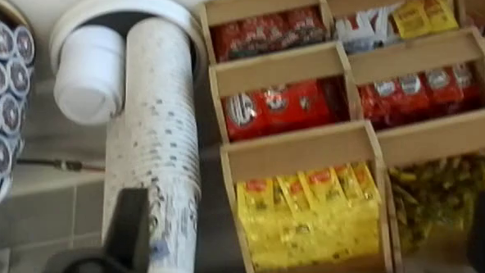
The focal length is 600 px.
<question>What does the white paper cup at 90,77 measure across (mm)? Use a full sentence.</question>
<answer>A gripper closing on the white paper cup at 90,77 needs an opening of about 86mm.</answer>
<question>What would the white paper cup at 90,77 measure tip to tip (mm)? Use a full sentence.</question>
<answer>The longest measurement of the white paper cup at 90,77 is around 132mm.</answer>
<question>Depth to the white paper cup at 90,77, please. Measure in mm. Use a full sentence.</question>
<answer>The distance between the lens and the white paper cup at 90,77 is 760mm.</answer>
